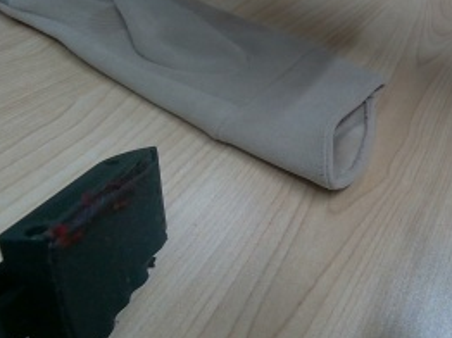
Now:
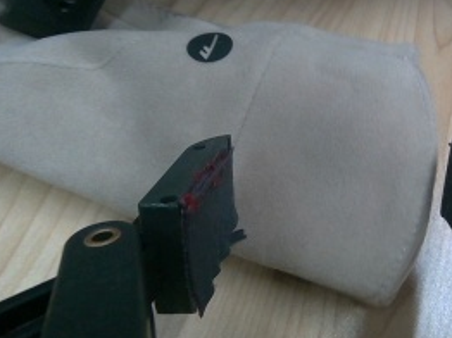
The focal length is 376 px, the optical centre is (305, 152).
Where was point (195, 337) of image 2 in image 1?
[213, 189]
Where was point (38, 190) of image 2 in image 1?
[120, 96]
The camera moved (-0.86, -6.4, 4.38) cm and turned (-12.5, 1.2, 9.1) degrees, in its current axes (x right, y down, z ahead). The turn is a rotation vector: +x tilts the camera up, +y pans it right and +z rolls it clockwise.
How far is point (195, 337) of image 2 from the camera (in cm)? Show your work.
Match in image 1: (213, 189)
Lens distortion: small
Corrected for the turn = (213, 189) rotated by (12.5, -1.2, -9.1) degrees = (205, 122)
Shift in y = 122 - 337 = -215 px
Pixels from centre = 122 - 152 = -30 px
Depth = (focal length · move down - pixels from centre · move ahead) / shift = (376 · (-6.4) - (-30) · 4.38) / (-215) = (-2406.4 - (-131.4)) / (-215) = -2275 / (-215) = 10.6 cm
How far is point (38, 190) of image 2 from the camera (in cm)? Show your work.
Match in image 1: (120, 96)
Lens distortion: small
Corrected for the turn = (120, 96) rotated by (12.5, -1.2, -9.1) degrees = (87, 41)
Shift in y = 41 - 190 = -149 px
Pixels from centre = 41 - 152 = -111 px
Depth = (focal length · move down - pixels from centre · move ahead) / shift = (376 · (-6.4) - (-111) · 4.38) / (-149) = (-2406.4 - (-486.18)) / (-149) = -1920.22 / (-149) = 12.9 cm
